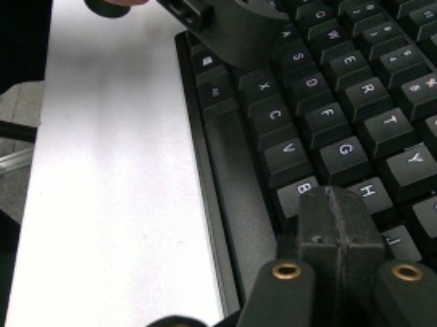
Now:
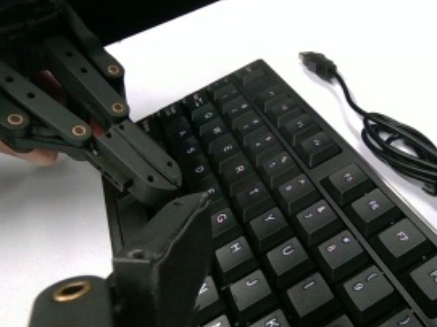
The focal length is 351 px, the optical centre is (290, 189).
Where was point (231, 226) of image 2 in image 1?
[360, 161]
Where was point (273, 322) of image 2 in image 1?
hidden
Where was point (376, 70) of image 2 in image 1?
out of view
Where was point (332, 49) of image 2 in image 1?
out of view
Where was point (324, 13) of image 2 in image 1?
out of view
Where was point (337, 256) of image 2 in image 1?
out of view
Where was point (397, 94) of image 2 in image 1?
out of view
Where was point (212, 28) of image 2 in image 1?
out of view
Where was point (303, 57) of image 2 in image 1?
out of view
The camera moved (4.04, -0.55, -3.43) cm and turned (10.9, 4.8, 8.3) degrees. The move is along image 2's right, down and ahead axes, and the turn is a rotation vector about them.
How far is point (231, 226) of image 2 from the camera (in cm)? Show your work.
Same point in image 1: (360, 161)
Lens distortion: small
Corrected for the turn = (360, 161) rotated by (-10.9, -4.8, -8.3) degrees = (330, 220)
Parallax in x = 330 − 231 = 99 px
Pixels from centre = 330 − 290 = 40 px
Depth = (focal length × move right − pixels from centre × move ahead) / parallax = (351 × 4.04 − 40 × (-3.43)) / 99 = (1418.04 − (-137.2)) / 99 = 1555.24 / 99 = 15.7 cm
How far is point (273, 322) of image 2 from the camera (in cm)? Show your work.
Same point in image 1: hidden, so can't triangulate
Depth ≈ 12.6 cm
